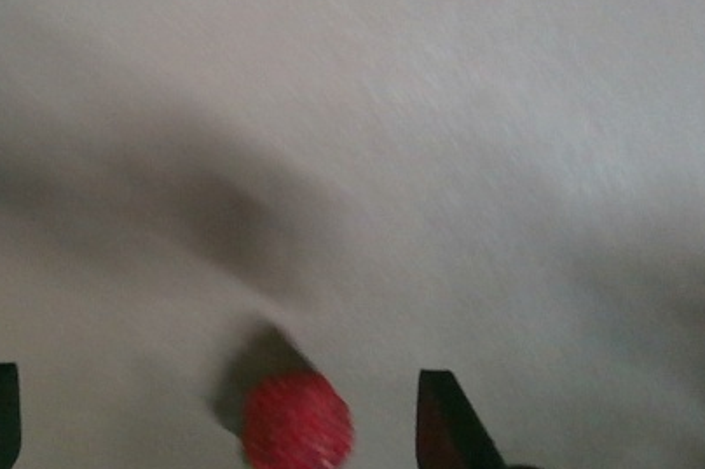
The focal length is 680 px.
Which side of the fingers is the red strawberry on, and how far over (centimetres)?
Right: 2.0 cm.
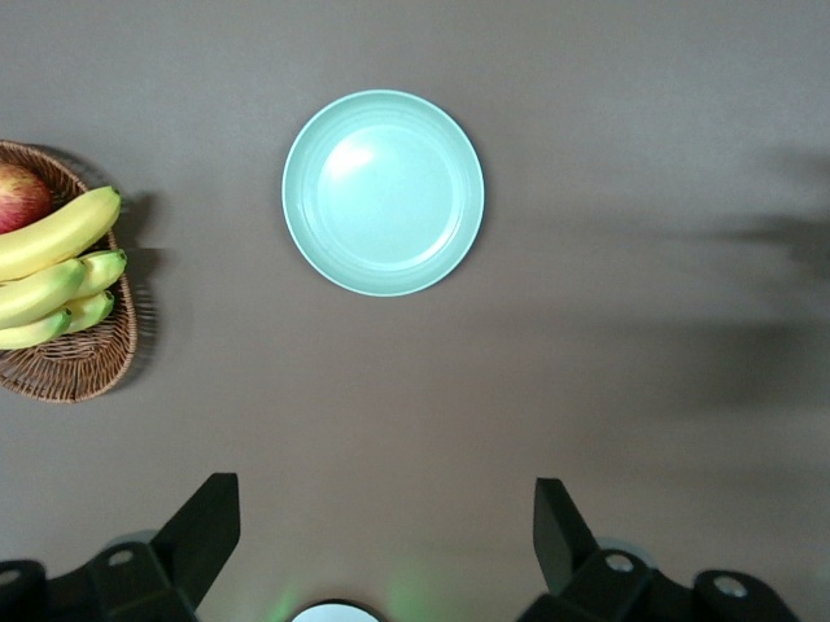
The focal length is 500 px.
Which side of the fingers is the plate near (x=384, y=180) on, and how far over (centimetres)?
Left: 2.5 cm.
